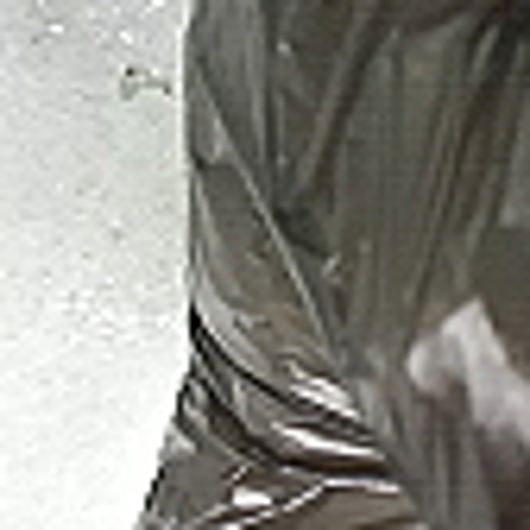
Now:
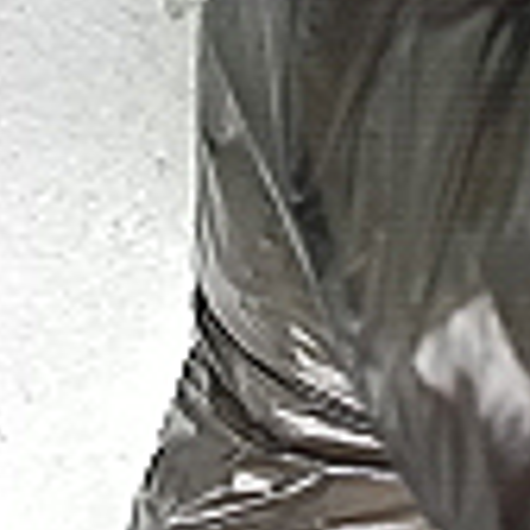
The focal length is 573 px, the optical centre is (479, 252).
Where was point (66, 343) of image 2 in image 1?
[19, 423]
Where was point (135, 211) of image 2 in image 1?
[90, 283]
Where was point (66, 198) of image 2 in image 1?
[20, 276]
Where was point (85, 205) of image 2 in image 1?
[39, 281]
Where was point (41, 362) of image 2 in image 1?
out of view
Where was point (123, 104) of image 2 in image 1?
[77, 179]
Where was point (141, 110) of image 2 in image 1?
[96, 184]
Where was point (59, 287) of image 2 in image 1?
[13, 365]
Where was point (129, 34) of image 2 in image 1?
[83, 115]
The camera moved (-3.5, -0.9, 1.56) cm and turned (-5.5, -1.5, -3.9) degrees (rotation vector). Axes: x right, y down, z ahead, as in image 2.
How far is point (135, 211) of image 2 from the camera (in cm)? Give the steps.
In image 1: (90, 283)
Lens distortion: small
Without the rotation = (90, 283) rotated by (5.5, 1.5, 3.9) degrees = (112, 202)
Disparity in x = 112 − 135 = -23 px
Pixels from centre = 112 − 479 = -367 px
Depth = (focal length × move right − pixels from centre × move ahead) / disparity = (573 × (-3.5) − (-367) × 1.56) / (-23) = (-2005.5 − (-572.52)) / (-23) = -1432.98 / (-23) = 62.3 cm
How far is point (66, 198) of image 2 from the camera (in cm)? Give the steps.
In image 1: (20, 276)
Lens distortion: small
Without the rotation = (20, 276) rotated by (5.5, 1.5, 3.9) degrees = (44, 191)
Disparity in x = 44 − 66 = -22 px
Pixels from centre = 44 − 479 = -435 px
Depth = (focal length × move right − pixels from centre × move ahead) / disparity = (573 × (-3.5) − (-435) × 1.56) / (-22) = (-2005.5 − (-678.6)) / (-22) = -1326.9 / (-22) = 60.3 cm
